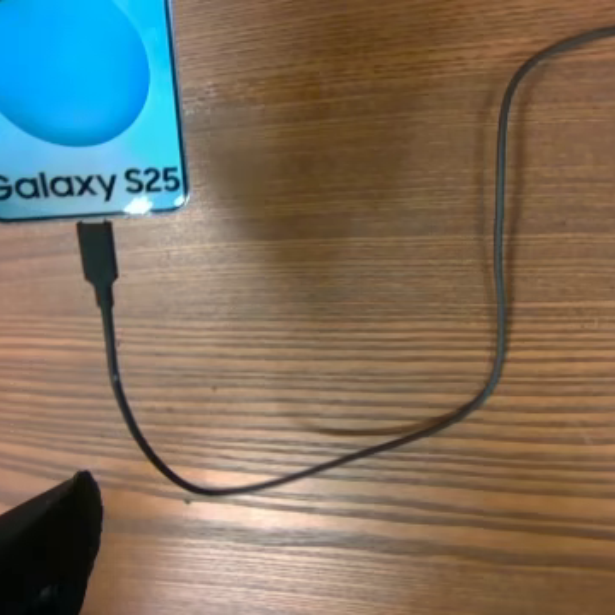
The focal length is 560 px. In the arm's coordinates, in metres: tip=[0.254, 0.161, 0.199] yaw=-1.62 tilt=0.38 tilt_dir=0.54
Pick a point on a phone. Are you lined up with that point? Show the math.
Phone: at (57, 65)
Where the gripper would land: (454, 326)
Offset right in the image ≈ -0.117 m
Offset up in the image ≈ 0.100 m
Image right, in the arm's axes = (cos(yaw), sin(yaw)) = (cos(-1.62), sin(-1.62)) = (-0.049, -0.999)
Image up, in the arm's axes = (-sin(yaw), cos(yaw)) = (0.999, -0.049)
Move = offset right × image right + offset up × image up = -0.117 × (-0.049, -0.999) + 0.100 × (0.999, -0.049) = (0.106, 0.112) m
New position = tip + move = (0.254, 0.161) + (0.106, 0.112) = (0.360, 0.273) m
Distance to move = √(0.106² + 0.112²) = 0.154 m
Lined up (within 0.02 m)? 0.154 ≥ 0.02, so no
